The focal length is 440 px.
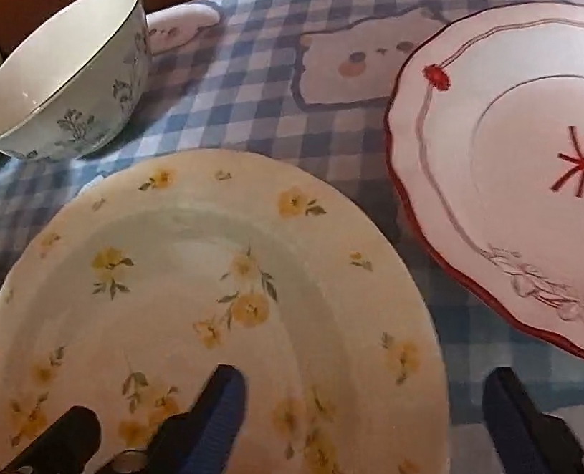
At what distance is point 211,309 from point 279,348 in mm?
33

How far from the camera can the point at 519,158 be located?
162mm

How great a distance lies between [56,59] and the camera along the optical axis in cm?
25.0

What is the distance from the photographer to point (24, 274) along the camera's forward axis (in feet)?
0.589

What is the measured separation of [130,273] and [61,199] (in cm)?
10.9

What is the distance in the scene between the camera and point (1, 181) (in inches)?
11.56

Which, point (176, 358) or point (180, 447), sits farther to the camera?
point (176, 358)

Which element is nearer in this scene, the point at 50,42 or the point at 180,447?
the point at 180,447

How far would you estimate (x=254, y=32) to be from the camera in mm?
272

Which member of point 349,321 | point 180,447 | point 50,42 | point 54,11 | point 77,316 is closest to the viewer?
point 180,447

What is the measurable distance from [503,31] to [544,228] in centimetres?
9.7

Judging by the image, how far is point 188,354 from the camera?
0.164 meters

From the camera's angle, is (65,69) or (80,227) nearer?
(80,227)

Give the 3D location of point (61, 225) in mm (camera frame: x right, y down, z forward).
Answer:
(-107, -6, 184)

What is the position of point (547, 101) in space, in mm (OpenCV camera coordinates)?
(114, -64, 170)

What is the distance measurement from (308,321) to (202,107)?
0.159 metres

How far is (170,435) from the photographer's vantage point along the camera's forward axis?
0.084 metres

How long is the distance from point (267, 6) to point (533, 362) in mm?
282

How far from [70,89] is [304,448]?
0.595ft

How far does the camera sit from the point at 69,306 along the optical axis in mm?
180

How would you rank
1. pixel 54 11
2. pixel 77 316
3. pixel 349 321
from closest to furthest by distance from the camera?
1. pixel 349 321
2. pixel 77 316
3. pixel 54 11

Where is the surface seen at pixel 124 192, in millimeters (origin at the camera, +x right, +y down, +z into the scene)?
(-72, -20, 180)

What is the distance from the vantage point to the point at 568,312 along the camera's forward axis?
0.353 ft
